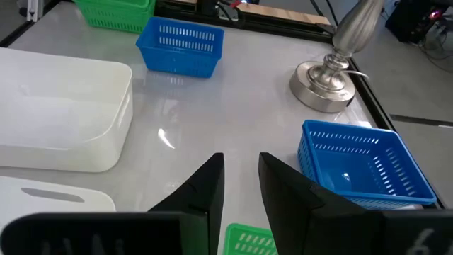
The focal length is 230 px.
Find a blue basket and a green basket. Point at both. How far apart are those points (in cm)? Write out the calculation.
Blue basket: pixel (180, 45), depth ≈ 51.8 cm
Green basket: pixel (110, 16), depth ≈ 49.9 cm
Difference across the image ≈ 15.9 cm
Depth difference = 51.8 - 49.9 = 1.9 cm
Total distance = √(difference across the image² + depth difference²) = √(15.9² + 1.9²) = 16.0 cm
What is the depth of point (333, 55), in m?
0.43
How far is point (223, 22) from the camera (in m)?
0.62
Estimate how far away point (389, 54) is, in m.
2.70
